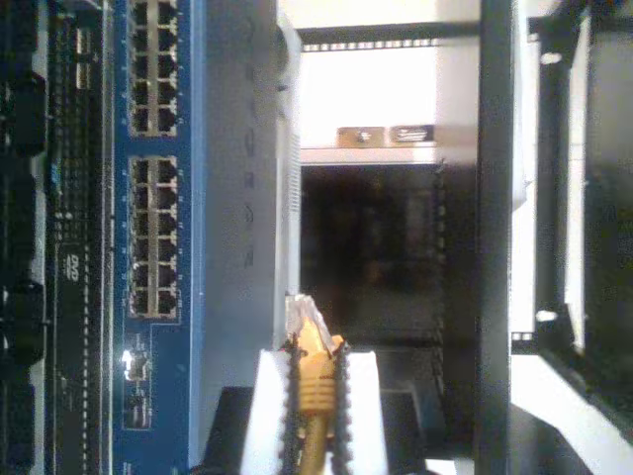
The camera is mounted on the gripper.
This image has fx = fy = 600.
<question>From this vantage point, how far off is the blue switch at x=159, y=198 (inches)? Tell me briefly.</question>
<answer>The depth is 12.9 inches.</answer>
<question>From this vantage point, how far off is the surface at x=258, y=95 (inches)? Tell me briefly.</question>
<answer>The depth is 18.3 inches.</answer>
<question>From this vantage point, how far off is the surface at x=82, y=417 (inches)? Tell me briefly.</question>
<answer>The depth is 12.8 inches.</answer>
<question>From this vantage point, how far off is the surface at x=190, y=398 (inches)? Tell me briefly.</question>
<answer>The depth is 12.9 inches.</answer>
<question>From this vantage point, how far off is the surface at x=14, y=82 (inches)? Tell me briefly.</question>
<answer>The depth is 12.5 inches.</answer>
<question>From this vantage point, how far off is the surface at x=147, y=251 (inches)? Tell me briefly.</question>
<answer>The depth is 12.9 inches.</answer>
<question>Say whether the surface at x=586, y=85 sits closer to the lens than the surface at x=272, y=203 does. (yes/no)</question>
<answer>no</answer>
